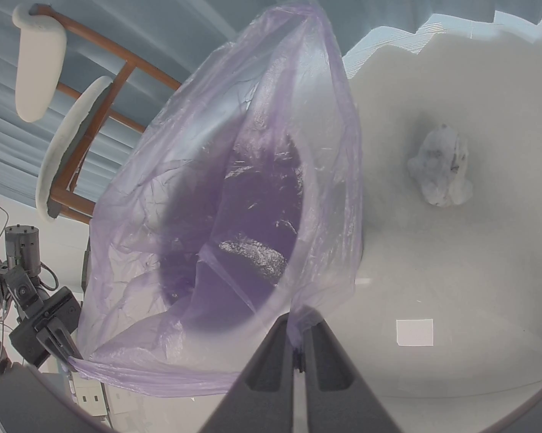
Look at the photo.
> When you look at this photo, can you tell me which of the two, pixel (463, 128) or pixel (381, 55), is positioned farther away from the camera that took it?
Depth comparison of pixel (463, 128) and pixel (381, 55): the farther is pixel (381, 55).
> Which is further off, pixel (388, 182) or pixel (413, 211)?
Of pixel (388, 182) and pixel (413, 211), the camera is farther from pixel (388, 182).
> From where the camera stands, is pixel (461, 349) or pixel (385, 146) closer?
Between pixel (461, 349) and pixel (385, 146), the one that comes first in depth is pixel (461, 349).
> What distance separates pixel (346, 318) from the camera, in inches? Round it.
The estimated depth of pixel (346, 318) from the camera is 10 in.
> Find the distance between pixel (381, 55) and pixel (463, 128). Give it in inches. Round it.
The straight-line distance between pixel (381, 55) and pixel (463, 128) is 11 in.
